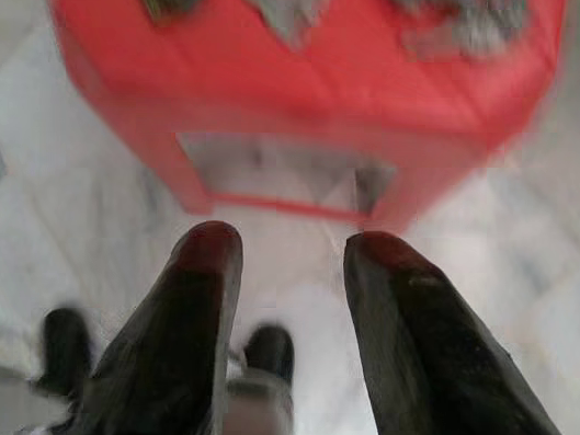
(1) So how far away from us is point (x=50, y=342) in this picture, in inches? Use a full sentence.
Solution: Measured from the camera, point (x=50, y=342) is 24.3 in away.
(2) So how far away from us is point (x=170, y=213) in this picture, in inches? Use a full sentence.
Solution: Measured from the camera, point (x=170, y=213) is 26.2 in away.
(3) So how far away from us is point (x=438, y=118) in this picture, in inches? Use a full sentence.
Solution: Measured from the camera, point (x=438, y=118) is 8.6 in away.
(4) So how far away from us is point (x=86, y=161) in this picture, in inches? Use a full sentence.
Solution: Measured from the camera, point (x=86, y=161) is 26.4 in away.
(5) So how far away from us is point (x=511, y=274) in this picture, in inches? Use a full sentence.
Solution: Measured from the camera, point (x=511, y=274) is 26.1 in away.
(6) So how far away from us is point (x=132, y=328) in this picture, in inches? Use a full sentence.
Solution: Measured from the camera, point (x=132, y=328) is 2.7 in away.
